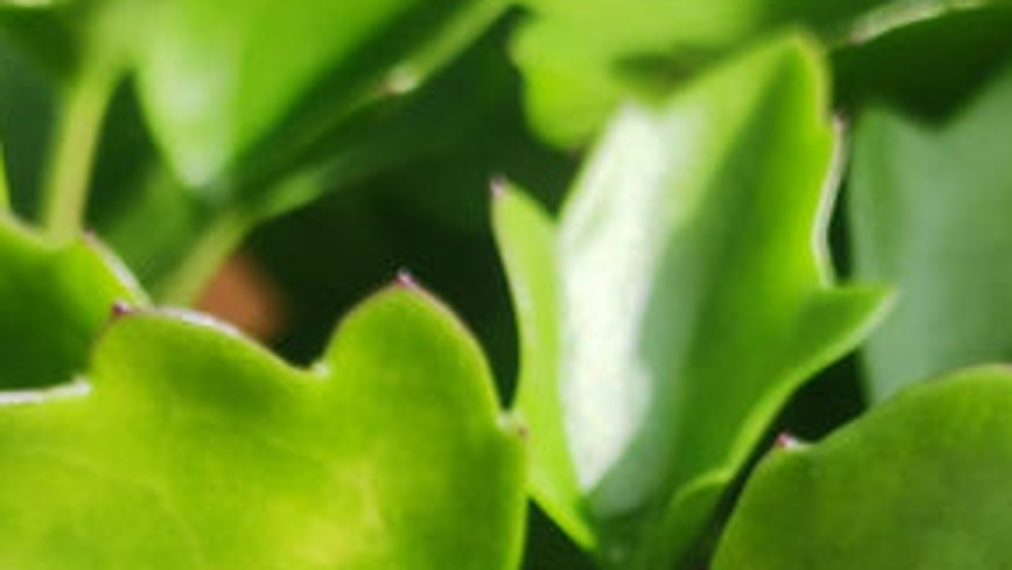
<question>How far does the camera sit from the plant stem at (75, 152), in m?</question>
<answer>0.18 m</answer>
